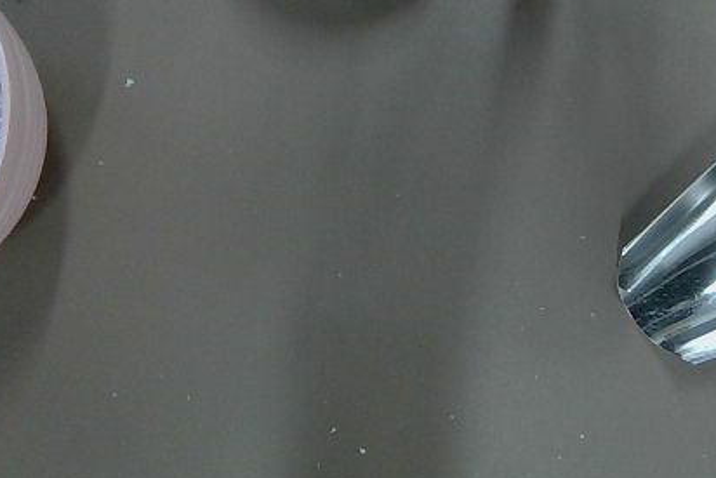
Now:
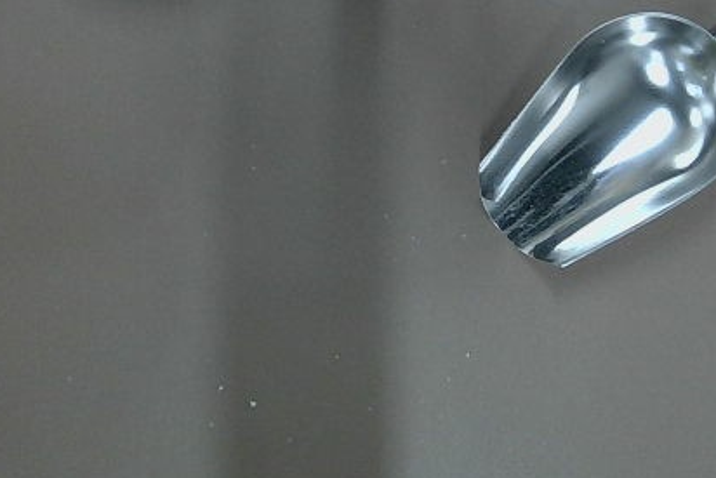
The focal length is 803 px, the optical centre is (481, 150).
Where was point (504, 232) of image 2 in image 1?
[635, 319]
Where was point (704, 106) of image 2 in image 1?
out of view
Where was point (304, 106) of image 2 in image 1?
[452, 164]
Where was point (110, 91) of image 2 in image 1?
[267, 122]
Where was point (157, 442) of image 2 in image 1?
[262, 474]
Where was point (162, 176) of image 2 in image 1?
[305, 212]
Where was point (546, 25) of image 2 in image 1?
[700, 117]
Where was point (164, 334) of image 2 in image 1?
[284, 368]
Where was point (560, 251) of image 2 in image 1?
[691, 348]
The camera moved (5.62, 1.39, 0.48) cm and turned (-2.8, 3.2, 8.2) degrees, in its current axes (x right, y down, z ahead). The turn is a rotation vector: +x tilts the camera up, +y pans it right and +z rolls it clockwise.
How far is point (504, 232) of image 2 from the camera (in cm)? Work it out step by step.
Same point in image 1: (635, 319)
Lens distortion: small
Corrected for the turn = (635, 319) rotated by (2.8, -3.2, -8.2) degrees = (607, 257)
Shift in x = 607 - 504 = 103 px
Pixels from centre = 607 - 481 = 126 px
Depth = (focal length × move right - pixels from centre × move ahead) / shift = (803 × 5.62 - 126 × 0.48) / 103 = (4512.86 - 60.48) / 103 = 4452.38 / 103 = 43.2 cm
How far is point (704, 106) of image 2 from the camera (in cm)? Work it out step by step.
Same point in image 1: out of view, so can't triangulate
Depth ≈ 41.0 cm
